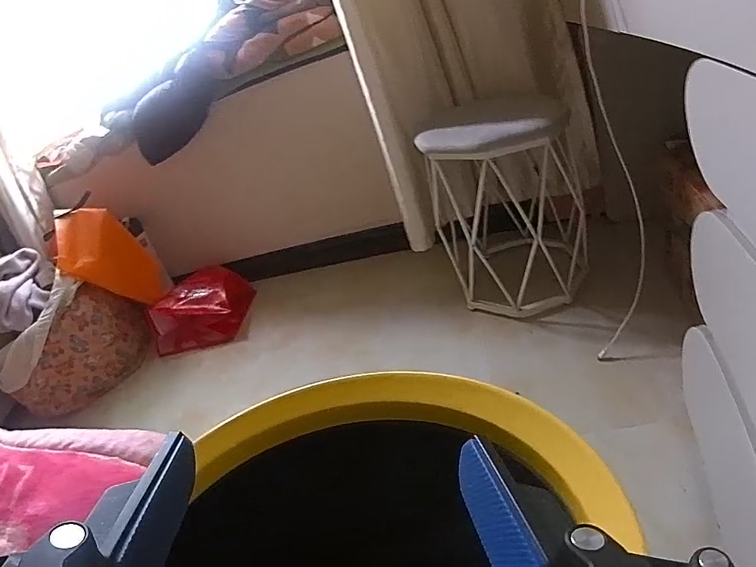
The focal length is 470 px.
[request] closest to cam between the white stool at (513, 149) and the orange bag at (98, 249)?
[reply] The white stool
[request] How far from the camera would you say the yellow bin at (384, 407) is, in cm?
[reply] 25.5cm
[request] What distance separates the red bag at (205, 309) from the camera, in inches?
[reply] 56.9in
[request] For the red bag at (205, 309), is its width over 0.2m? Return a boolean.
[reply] True
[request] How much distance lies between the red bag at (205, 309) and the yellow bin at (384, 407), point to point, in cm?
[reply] 126.3cm
